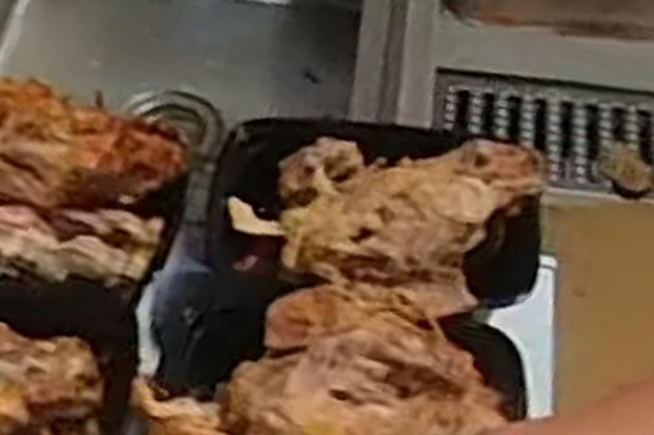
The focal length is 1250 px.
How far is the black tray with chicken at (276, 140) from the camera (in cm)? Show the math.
Edges: (211, 182), (541, 229)
Actual span ≈ 20.9 cm
Apparent span = √((541 − 211)² + (229 − 182)²) = 333 px
Depth = focal length × actual span / apparent span = 1250 × 20.9 / 333 = 78.5 cm
